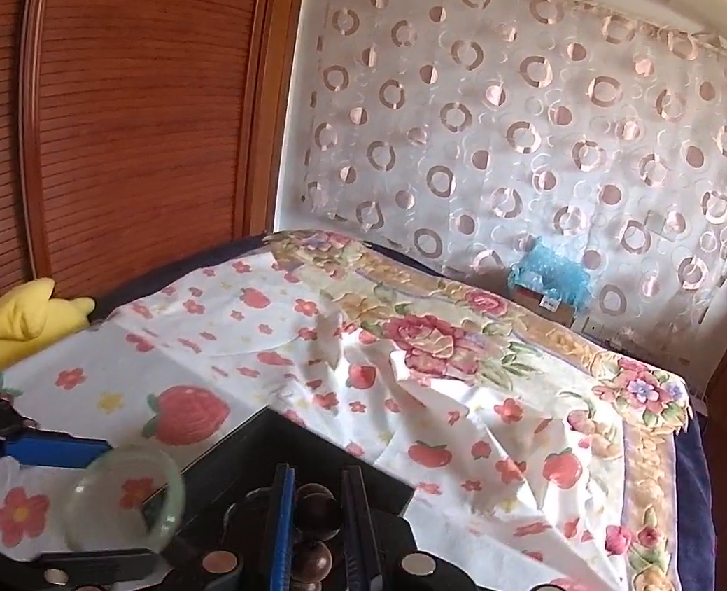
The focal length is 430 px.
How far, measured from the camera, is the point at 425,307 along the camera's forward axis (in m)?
1.26

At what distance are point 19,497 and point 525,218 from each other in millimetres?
2022

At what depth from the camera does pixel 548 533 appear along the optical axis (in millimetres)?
441

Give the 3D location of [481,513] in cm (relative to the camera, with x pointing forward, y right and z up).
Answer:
(56.1, 18.3, -31.2)

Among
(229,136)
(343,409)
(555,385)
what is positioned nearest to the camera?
(343,409)

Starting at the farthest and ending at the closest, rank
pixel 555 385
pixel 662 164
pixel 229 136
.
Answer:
pixel 662 164
pixel 229 136
pixel 555 385

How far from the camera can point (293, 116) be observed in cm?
219.0

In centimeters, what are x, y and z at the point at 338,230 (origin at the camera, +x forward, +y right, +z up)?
(232.3, -13.1, 35.6)

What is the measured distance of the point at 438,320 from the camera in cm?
121.6

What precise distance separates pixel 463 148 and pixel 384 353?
131.9 cm

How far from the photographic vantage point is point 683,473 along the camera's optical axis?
2.572 ft

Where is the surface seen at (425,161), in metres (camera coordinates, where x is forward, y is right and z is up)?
(1.995, 0.304, 0.649)

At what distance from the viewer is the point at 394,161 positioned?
2.06 m

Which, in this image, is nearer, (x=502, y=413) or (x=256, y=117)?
(x=502, y=413)

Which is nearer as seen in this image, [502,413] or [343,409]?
[343,409]

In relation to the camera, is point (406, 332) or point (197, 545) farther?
point (406, 332)

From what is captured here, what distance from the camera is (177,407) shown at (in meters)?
0.36

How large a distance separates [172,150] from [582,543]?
3.988 ft

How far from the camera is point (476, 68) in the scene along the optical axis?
68.12 inches

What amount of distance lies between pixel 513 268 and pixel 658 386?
1010 millimetres

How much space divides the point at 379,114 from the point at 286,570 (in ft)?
7.07

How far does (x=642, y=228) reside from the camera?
1.63 meters

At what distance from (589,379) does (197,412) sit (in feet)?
3.53
